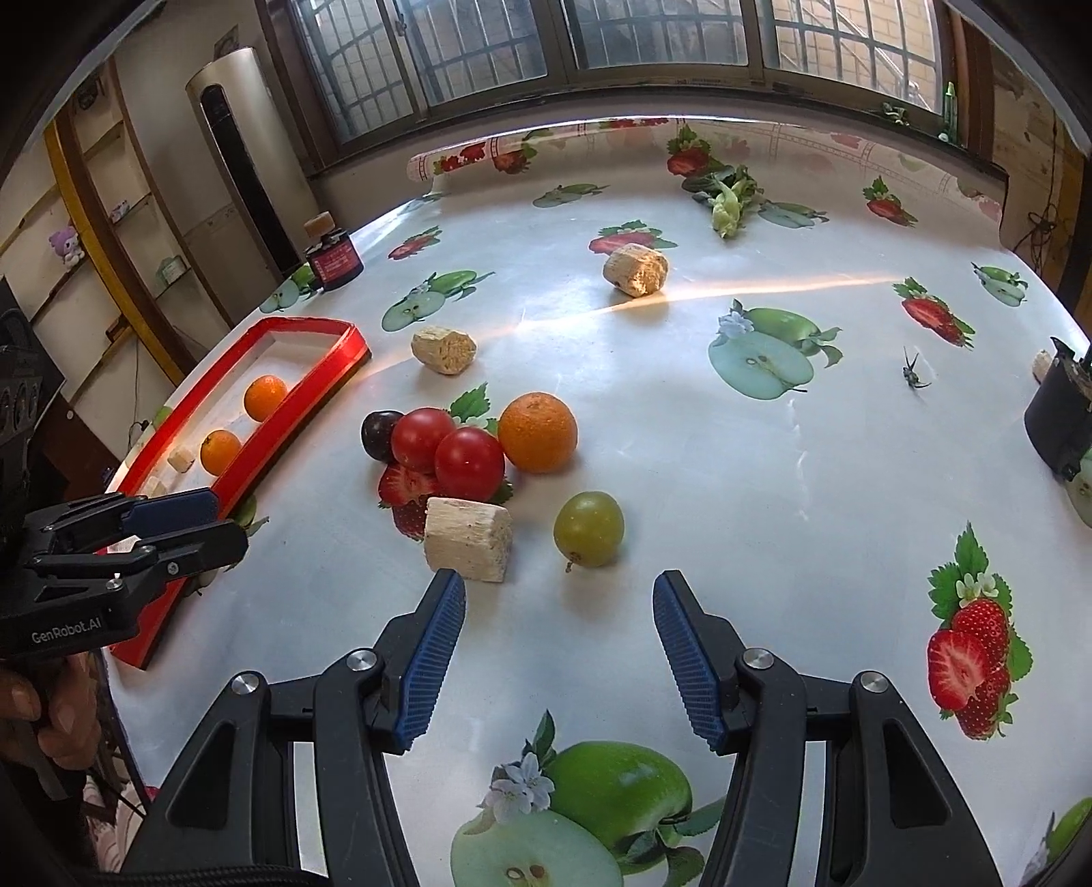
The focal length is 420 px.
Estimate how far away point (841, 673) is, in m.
0.11
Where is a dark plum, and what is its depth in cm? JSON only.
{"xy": [381, 434], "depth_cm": 20.0}
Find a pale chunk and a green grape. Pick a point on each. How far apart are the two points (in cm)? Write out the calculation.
Pale chunk: at (468, 540), depth ≈ 14.7 cm
Green grape: at (589, 529), depth ≈ 14.6 cm
Gap in the image plane ≈ 4.3 cm
Depth gap = 14.7 - 14.6 = 0.1 cm
Straight-line distance = √(gap in the image plane² + depth gap²) = √(4.3² + 0.1²) = 4.3 cm
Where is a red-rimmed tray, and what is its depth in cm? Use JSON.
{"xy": [311, 396], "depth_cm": 24.5}
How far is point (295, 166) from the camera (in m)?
1.29
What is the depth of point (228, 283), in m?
1.49
